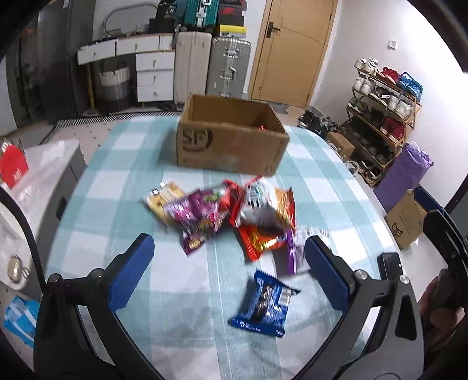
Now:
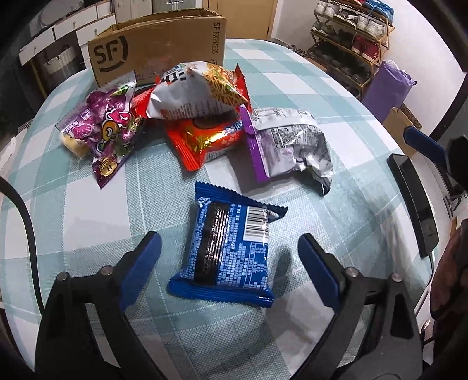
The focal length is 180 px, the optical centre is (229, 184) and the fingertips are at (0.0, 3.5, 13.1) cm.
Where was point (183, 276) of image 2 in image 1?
[243, 316]
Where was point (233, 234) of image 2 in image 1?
[273, 300]
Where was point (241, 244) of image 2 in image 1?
[276, 305]
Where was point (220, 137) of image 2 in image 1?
[273, 243]
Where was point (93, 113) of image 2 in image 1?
[192, 206]
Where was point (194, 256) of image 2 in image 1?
[253, 308]
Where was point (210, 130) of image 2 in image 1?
[267, 238]
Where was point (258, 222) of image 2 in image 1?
[286, 295]
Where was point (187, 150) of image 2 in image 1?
[251, 246]
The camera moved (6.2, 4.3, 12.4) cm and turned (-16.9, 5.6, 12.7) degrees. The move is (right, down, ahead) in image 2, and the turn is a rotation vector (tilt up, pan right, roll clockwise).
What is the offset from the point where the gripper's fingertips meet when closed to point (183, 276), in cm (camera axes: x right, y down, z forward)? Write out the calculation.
Match in image 1: (243, 316)
Lens distortion: too large to triangulate
Depth ≈ 11.1 cm
Right of the camera ≈ -3.2 cm
Down from the camera ≈ 6.5 cm
Offset = (right, down, depth) - fingertips = (-3.2, 6.5, 11.1) - (0.0, 3.5, 13.1) = (-3.2, 3.0, -2.0) cm
Would closing now pinch that exact spot? no
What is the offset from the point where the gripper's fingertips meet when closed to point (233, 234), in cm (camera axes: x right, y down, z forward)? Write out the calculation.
Match in image 1: (273, 300)
Lens distortion: too large to triangulate
Depth ≈ 12.4 cm
Right of the camera ≈ 0.3 cm
Down from the camera ≈ 3.6 cm
Offset = (right, down, depth) - fingertips = (0.3, 3.6, 12.4) - (0.0, 3.5, 13.1) = (0.3, 0.1, -0.7) cm
Would closing now pinch that exact spot? yes
